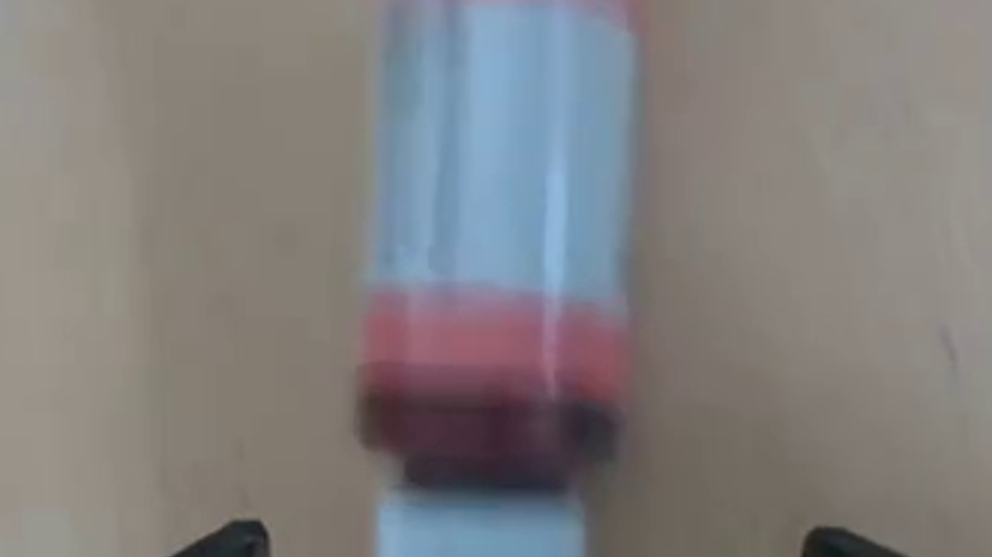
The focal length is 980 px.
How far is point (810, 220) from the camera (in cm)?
13.3
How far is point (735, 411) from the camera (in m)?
0.135
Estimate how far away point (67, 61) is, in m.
0.169
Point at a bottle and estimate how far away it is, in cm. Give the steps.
Position in the image: (501, 277)
Edge pixels: (362, 333), (629, 345)
Size in pixels = sqrt((629 - 362)^2 + (345 - 333)^2) = 267 px
Actual size: about 3.2 cm
Distance from the camera = focal length * actual size / size in pixels = 980 * 3.2 / 267 = 11.7 cm
